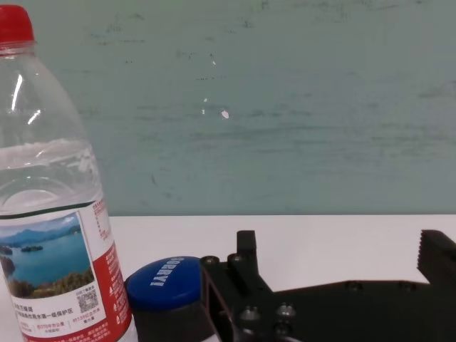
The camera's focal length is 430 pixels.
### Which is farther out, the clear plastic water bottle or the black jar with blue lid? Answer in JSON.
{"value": "black jar with blue lid"}

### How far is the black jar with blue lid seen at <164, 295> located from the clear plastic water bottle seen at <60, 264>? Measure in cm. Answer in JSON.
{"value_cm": 9.2}

